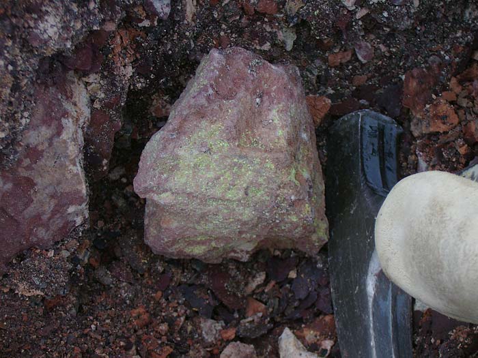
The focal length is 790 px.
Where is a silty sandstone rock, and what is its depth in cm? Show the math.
Location: (235, 164)
Edges: (208, 260), (261, 60)
Span in pixels = √((261 − 208)² + (260 − 60)²) = 207 px
Physical span ≈ 9.0 cm
Distance from the camera = focal length × physical span ÷ span in pixels = 790 × 9.0 ÷ 207 = 34.3 cm
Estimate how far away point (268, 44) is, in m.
0.381
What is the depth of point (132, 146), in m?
0.390
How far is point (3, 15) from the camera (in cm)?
30.0
